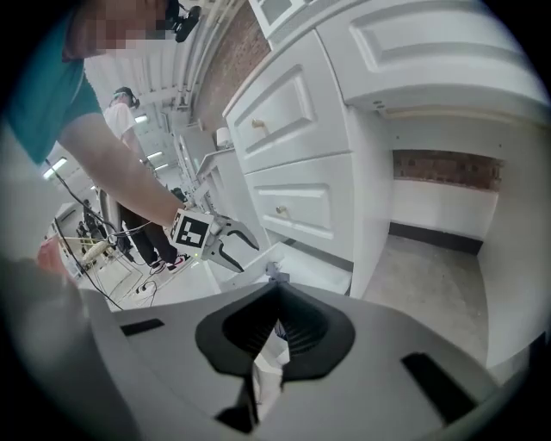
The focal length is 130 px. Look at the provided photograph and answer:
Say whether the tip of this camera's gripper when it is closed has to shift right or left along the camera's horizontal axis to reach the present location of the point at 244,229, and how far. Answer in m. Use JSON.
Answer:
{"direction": "left", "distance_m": 0.081}

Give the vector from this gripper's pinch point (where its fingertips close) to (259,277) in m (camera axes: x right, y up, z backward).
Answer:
(-0.083, -0.201, -0.453)

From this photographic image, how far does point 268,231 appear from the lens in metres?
0.568

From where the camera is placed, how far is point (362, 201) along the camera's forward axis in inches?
8.80

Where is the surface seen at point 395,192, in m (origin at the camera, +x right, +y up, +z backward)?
(0.652, 0.162, -0.589)

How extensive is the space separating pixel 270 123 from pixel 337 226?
10.56 inches

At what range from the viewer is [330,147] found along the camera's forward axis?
0.193 meters

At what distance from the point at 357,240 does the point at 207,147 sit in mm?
2512

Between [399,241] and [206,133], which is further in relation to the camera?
[206,133]

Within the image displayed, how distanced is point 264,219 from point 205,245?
0.832 ft

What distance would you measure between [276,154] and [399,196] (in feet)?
2.426

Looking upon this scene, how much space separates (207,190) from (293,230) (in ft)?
5.101

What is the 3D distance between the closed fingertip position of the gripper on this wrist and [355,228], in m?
0.198

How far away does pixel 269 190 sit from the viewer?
39.0 cm

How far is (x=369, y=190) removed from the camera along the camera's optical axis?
0.824 ft

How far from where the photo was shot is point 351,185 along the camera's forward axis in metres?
0.196

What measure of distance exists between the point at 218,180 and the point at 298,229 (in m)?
1.059

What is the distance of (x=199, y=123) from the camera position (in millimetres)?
2059

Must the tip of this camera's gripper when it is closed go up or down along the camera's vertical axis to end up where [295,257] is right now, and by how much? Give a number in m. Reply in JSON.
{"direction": "down", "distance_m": 0.104}

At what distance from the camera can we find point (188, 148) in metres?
1.691

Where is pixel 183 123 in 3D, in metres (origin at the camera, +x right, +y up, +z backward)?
(-2.541, 2.592, -2.549)

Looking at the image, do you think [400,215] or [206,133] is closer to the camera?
[400,215]

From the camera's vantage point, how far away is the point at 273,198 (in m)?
0.384

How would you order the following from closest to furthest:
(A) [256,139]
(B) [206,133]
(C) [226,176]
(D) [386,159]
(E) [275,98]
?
(E) [275,98] < (A) [256,139] < (D) [386,159] < (C) [226,176] < (B) [206,133]

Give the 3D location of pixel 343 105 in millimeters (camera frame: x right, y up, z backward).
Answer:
(97, 175, -148)

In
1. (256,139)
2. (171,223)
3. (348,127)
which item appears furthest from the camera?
(256,139)
